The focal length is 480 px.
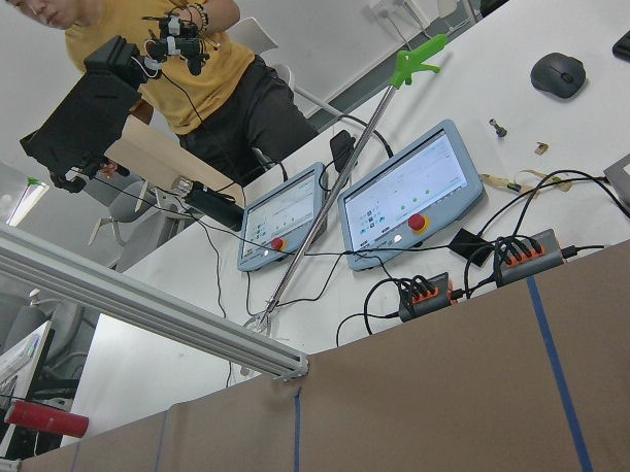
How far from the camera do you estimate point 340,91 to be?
102.52 inches

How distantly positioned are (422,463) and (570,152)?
0.519 metres

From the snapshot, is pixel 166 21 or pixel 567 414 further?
pixel 166 21

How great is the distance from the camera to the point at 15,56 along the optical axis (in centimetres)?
245.0

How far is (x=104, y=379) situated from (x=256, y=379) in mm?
917

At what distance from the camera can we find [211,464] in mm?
847

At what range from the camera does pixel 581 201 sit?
2.305 ft

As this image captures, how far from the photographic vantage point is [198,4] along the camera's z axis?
136.5 cm

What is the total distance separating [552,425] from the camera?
19.90 inches

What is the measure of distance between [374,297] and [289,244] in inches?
11.55

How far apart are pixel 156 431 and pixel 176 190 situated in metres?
0.602

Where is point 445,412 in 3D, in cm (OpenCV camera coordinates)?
(16.2, 21.9, 59.2)

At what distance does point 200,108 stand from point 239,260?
1.916 feet

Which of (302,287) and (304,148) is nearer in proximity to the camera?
(302,287)

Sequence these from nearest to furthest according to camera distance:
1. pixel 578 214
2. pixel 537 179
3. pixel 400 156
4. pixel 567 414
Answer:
pixel 567 414 < pixel 578 214 < pixel 537 179 < pixel 400 156

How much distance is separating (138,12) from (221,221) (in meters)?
0.665

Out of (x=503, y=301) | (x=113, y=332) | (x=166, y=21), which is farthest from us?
(x=113, y=332)

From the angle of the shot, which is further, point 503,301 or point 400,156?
point 400,156

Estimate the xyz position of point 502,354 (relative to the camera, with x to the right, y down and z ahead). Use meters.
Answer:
(0.225, 0.142, 0.575)

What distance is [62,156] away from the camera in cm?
125.3

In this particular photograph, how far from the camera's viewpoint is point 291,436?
74.8cm

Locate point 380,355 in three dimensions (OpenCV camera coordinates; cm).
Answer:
(9.6, 17.4, 69.9)

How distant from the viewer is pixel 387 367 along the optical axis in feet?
2.235
